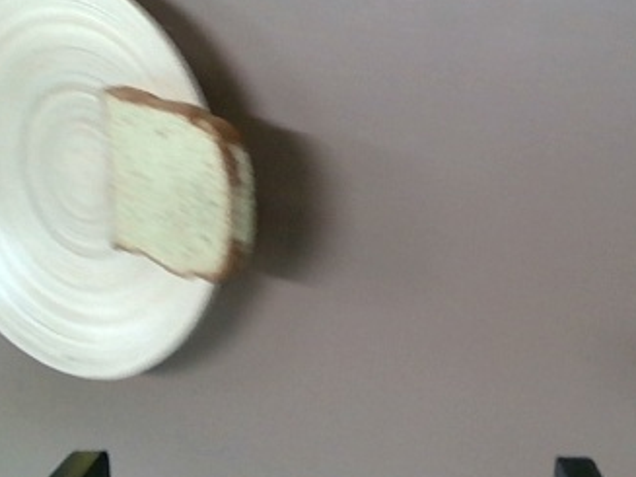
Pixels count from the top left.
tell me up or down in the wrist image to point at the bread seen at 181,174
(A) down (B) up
B
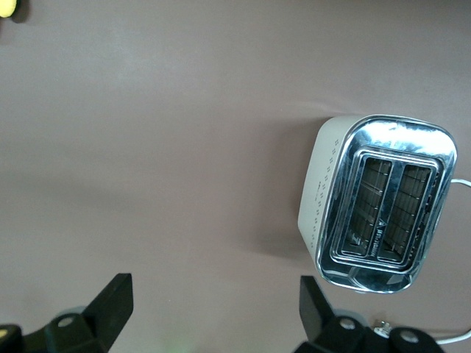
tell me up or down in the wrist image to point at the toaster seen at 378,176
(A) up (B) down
A
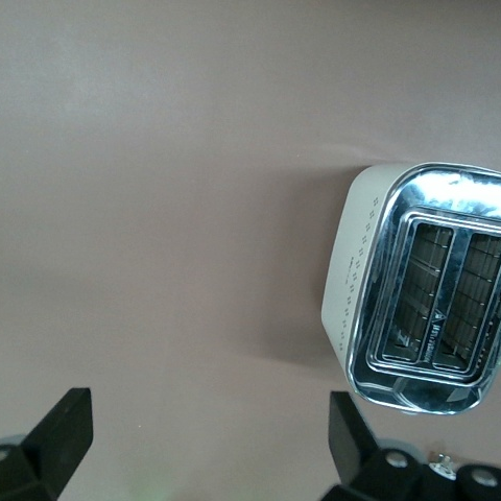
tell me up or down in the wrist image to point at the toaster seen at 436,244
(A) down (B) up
B
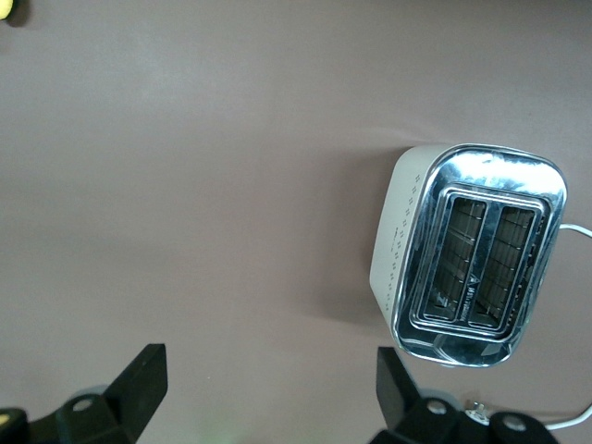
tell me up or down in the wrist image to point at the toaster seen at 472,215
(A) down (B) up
B
